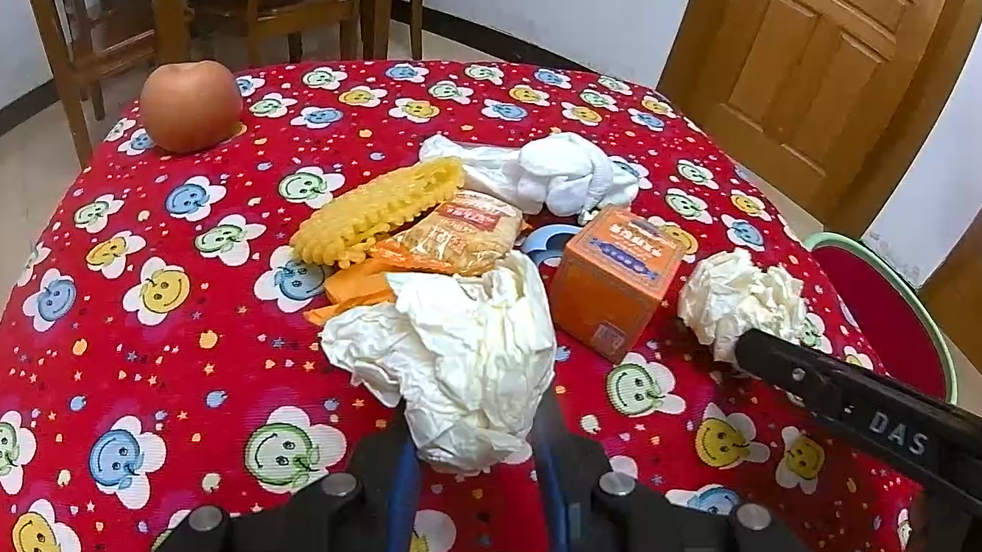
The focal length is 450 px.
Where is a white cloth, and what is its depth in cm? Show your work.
Position in the image: (467, 349)
Edge pixels: (400, 273), (526, 433)
Span in pixels = √((526 − 400)² + (433 − 273)²) = 204 px
True span ≈ 5.0 cm
Depth = focal length × true span ÷ span in pixels = 450 × 5.0 ÷ 204 = 11.0 cm
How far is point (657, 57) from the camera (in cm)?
146.2
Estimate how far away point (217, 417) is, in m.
0.147
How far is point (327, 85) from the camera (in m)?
0.338
